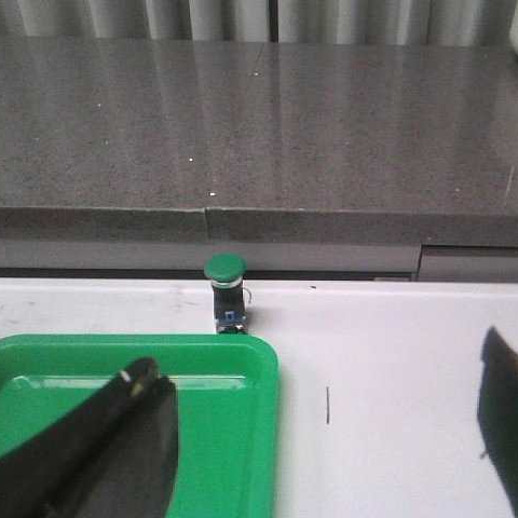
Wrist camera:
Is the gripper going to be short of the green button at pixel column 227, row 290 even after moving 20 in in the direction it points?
No
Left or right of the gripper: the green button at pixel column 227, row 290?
left
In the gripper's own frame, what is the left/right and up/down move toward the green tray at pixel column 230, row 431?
To center the green tray at pixel column 230, row 431 on the tool axis, the gripper moves 2.8 in left and 8.7 in down.
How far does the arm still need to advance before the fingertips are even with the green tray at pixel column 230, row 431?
10.0 in from the fingertips.
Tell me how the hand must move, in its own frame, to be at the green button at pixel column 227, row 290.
The gripper should go 3.3 in left, 5.5 in down and 13.6 in forward.
